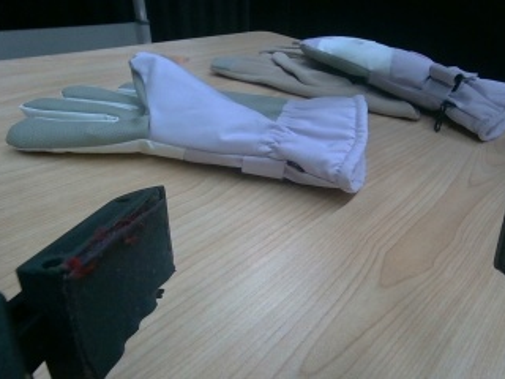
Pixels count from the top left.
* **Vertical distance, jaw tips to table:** 60mm
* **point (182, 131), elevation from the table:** 27mm
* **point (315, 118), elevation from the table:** 36mm
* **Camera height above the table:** 130mm
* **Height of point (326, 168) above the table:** 27mm
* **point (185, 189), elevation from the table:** 0mm
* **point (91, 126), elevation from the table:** 22mm
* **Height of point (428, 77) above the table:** 38mm
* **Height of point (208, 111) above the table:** 38mm
